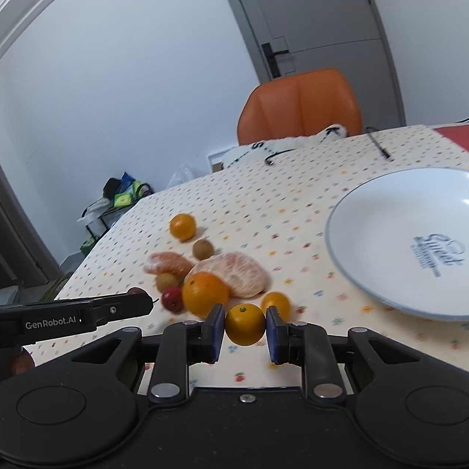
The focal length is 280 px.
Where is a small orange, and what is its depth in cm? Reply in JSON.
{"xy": [203, 290], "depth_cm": 22.8}
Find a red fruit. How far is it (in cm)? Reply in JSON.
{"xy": [172, 295], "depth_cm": 25.6}
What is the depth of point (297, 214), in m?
0.342
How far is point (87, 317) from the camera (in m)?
0.125
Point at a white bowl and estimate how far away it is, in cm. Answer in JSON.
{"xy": [440, 243], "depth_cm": 20.5}
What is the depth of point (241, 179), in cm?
51.8
